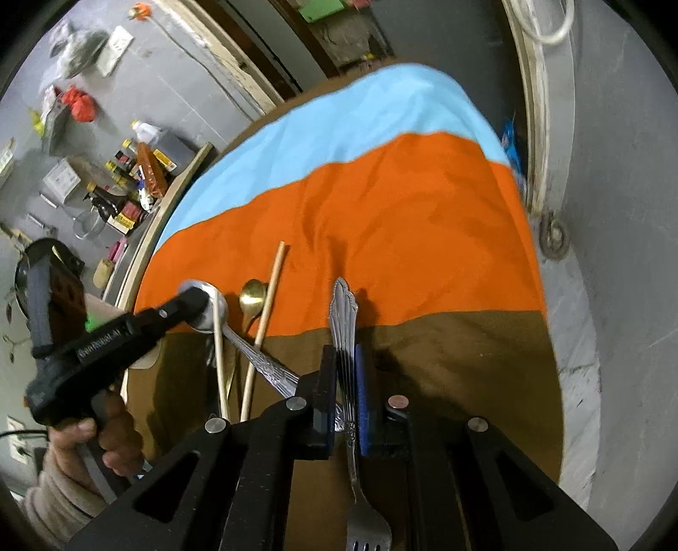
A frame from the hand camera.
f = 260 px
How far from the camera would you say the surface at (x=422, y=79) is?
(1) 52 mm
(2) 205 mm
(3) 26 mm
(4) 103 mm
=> (2)
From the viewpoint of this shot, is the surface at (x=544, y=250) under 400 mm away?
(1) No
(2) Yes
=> (1)
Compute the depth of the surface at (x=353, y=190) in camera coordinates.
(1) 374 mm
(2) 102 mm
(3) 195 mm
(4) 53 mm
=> (3)
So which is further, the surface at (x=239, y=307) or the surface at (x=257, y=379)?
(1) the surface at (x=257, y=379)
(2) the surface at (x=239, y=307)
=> (2)
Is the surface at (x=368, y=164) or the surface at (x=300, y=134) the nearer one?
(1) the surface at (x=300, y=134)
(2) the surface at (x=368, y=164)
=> (2)
